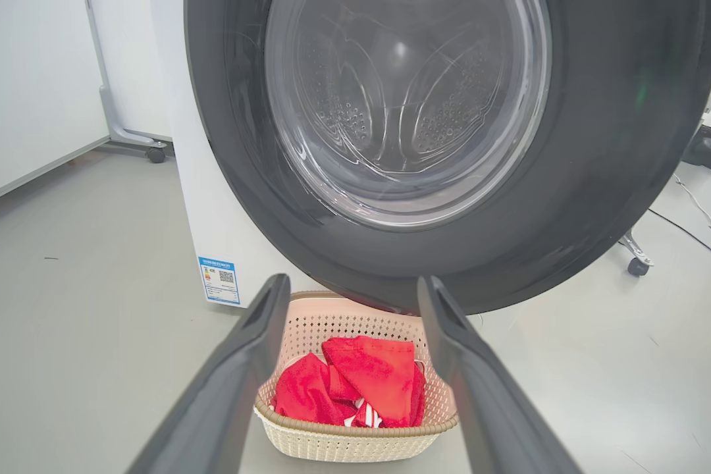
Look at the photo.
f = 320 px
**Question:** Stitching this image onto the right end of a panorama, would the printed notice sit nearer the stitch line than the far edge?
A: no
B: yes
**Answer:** B

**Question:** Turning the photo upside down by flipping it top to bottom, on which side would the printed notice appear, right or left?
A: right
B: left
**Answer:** B

